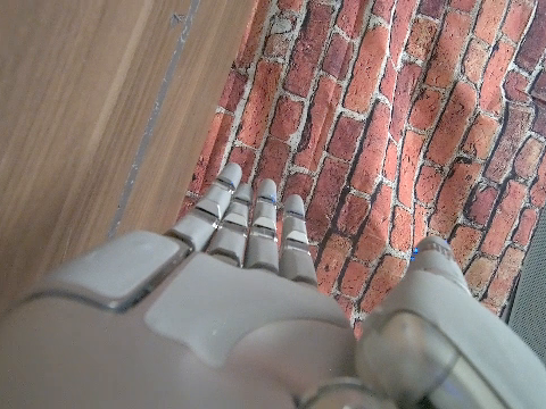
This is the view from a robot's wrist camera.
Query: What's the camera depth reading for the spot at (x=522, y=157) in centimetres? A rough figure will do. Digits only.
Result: 59
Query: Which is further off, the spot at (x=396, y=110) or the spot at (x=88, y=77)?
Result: spot at (x=396, y=110)
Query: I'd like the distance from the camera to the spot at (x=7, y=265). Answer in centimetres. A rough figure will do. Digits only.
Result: 16
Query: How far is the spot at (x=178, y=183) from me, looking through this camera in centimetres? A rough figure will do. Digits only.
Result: 47
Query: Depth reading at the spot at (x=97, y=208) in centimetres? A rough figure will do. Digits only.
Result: 24
